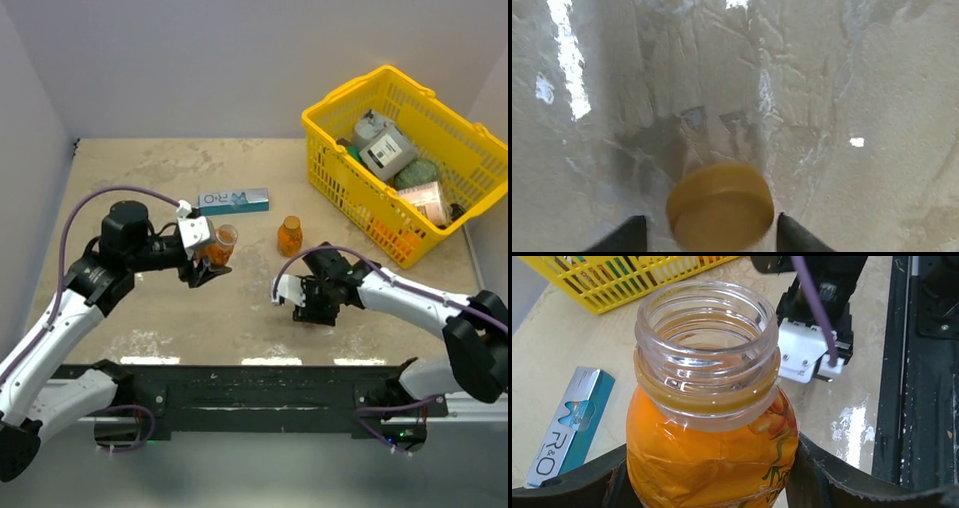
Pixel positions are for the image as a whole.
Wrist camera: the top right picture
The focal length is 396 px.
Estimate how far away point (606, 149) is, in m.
0.150
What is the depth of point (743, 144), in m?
0.156
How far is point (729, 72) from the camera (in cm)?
14.2
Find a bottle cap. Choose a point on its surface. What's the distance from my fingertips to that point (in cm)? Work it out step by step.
Where the fingertips would meet: pixel (710, 223), depth ≈ 14.9 cm
Bottle cap: pixel (721, 209), depth ≈ 13.9 cm
Forward = object depth - fingertip depth = 13.9 - 14.9 = -1.0 cm
Right of the fingertips ≈ 0.4 cm
Down from the fingertips ≈ -0.6 cm
Distance = √(forward² + right² + down²) = √((-1.0)² + 0.4² + (-0.6)²) = 1.2 cm
